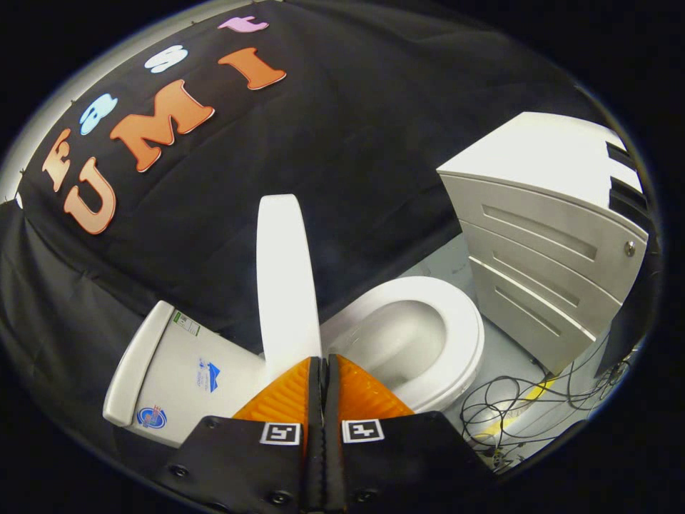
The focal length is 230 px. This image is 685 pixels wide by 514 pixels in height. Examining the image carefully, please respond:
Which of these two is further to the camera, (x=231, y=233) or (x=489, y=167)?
(x=231, y=233)

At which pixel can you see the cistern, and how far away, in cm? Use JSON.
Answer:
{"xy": [179, 371], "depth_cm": 26.4}

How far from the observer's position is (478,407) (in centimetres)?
42.2

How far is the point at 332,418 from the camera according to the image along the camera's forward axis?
0.234 ft

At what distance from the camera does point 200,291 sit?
893 millimetres

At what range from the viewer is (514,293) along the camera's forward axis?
1.340 feet

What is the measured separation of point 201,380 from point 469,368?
43.8 centimetres

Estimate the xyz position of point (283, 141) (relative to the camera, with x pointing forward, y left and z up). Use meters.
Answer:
(0.746, 0.206, 0.492)

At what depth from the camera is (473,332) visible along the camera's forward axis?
12.28 inches

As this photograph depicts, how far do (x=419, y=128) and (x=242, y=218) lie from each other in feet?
2.906

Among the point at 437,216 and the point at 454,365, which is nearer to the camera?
the point at 454,365

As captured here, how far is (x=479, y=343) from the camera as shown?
0.982 feet

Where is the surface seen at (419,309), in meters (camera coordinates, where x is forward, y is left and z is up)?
(0.451, -0.159, -0.121)

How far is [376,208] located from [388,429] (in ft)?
3.243

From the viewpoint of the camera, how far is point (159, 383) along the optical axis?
0.208 meters

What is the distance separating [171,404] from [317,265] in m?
0.864

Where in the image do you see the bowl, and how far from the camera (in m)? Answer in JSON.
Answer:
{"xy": [391, 343], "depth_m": 0.502}

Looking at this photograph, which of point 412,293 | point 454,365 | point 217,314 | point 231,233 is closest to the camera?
point 454,365

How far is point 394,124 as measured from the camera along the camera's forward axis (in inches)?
32.75

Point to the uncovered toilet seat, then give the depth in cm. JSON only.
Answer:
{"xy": [457, 335], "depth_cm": 32.4}

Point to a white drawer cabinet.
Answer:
(544,243)

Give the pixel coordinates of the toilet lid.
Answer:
[285,274]
